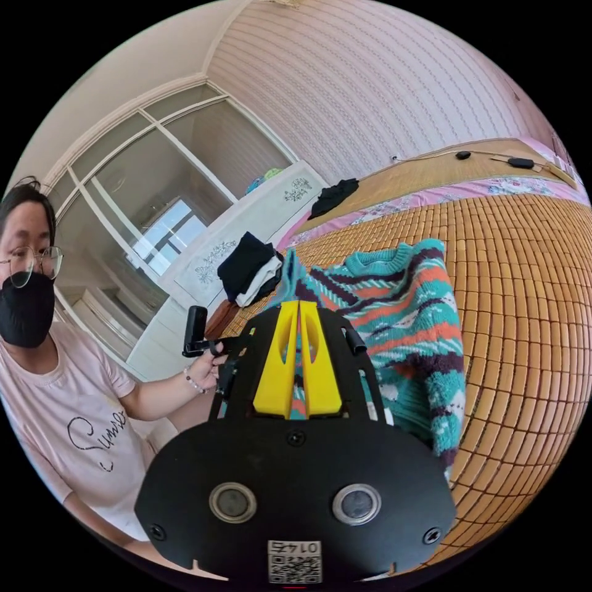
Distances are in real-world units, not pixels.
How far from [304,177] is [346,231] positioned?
1.376 meters

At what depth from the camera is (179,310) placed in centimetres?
131.1

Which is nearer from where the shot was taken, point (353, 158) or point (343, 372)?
point (343, 372)

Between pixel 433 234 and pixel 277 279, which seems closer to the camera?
pixel 433 234

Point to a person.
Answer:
(68, 394)

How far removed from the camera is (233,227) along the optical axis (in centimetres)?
136.0

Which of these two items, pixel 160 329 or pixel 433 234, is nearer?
pixel 433 234

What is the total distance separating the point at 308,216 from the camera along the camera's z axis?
1587mm

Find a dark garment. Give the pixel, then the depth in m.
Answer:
[333,194], 1.387 m

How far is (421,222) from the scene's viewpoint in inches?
17.24

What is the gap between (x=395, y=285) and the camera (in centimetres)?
35.3

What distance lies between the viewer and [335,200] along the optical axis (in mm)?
1326

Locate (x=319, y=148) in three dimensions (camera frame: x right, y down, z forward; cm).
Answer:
(24.3, -168.4, 145.6)

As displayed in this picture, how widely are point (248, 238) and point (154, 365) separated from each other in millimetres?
1465

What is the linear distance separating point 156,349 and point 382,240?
1.835 meters

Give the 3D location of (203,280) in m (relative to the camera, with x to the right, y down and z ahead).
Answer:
(-0.766, -0.164, 1.279)

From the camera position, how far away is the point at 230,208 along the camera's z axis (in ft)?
4.382

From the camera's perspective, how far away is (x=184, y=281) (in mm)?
1215

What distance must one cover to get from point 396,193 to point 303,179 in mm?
1311
